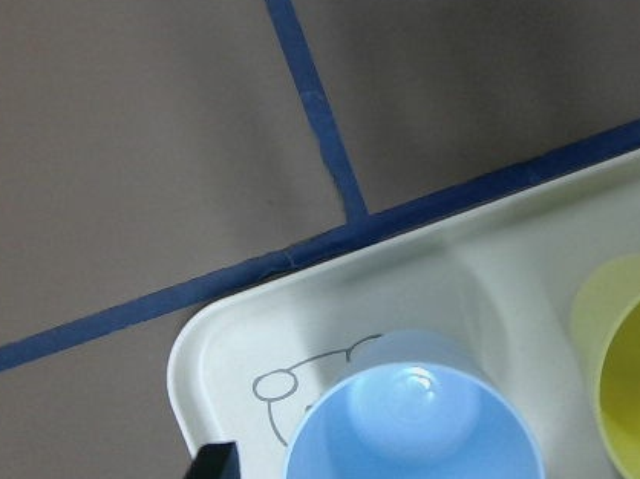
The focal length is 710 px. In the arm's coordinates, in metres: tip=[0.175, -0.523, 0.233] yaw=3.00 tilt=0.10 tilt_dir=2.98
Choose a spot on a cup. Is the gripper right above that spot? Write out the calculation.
Cup: pixel (415, 465)
Where the gripper would land: (396, 300)
Offset right in the image ≈ 0.005 m
Offset up in the image ≈ -0.063 m
Image right, in the arm's axes = (cos(yaw), sin(yaw)) = (cos(3.00), sin(3.00)) = (-0.990, 0.141)
Image up, in the arm's axes = (-sin(yaw), cos(yaw)) = (-0.141, -0.990)
Move = offset right × image right + offset up × image up = 0.005 × (-0.990, 0.141) + (-0.063) × (-0.141, -0.990) = (0.004, 0.063) m
Goal = tip + move = (0.175, -0.523) + (0.004, 0.063) = (0.179, -0.460) m
Length of the move = √(0.004² + 0.063²) = 0.063 m
Lined up (within 0.02 m)? 0.063 ≥ 0.02, so no
